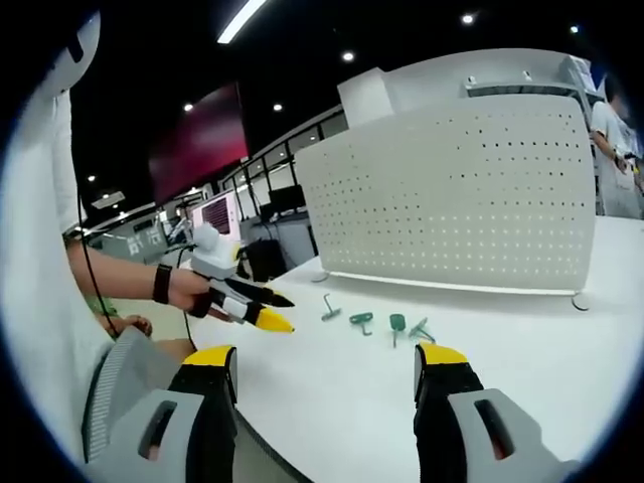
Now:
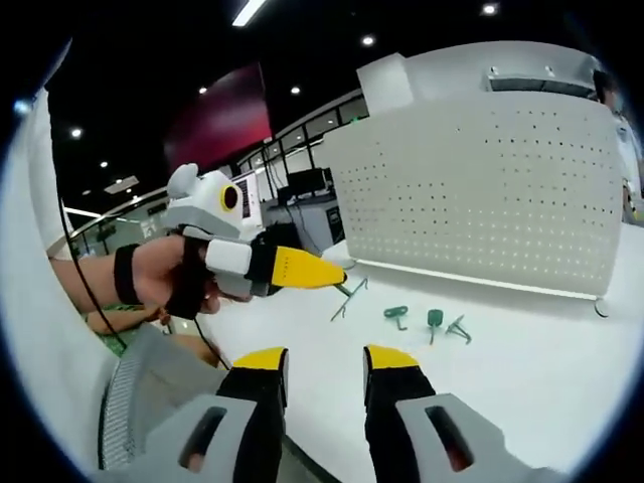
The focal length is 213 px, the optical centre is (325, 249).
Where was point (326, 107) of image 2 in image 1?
[308, 123]
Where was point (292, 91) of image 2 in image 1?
[274, 108]
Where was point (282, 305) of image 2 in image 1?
hidden
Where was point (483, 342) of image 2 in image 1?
[448, 344]
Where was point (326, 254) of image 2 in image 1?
[300, 267]
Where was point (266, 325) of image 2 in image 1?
[242, 334]
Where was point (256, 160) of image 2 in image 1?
[239, 177]
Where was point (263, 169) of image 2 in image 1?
[246, 186]
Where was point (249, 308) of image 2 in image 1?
hidden
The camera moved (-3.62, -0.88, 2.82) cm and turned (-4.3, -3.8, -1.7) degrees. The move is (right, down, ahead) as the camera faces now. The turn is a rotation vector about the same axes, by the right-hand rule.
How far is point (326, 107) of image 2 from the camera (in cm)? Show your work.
Same point in image 1: (308, 123)
Lens distortion: too large to triangulate
Depth ≈ 357.8 cm
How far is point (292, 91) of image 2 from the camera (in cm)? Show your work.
Same point in image 1: (274, 108)
Lens distortion: too large to triangulate
Depth ≈ 280.0 cm
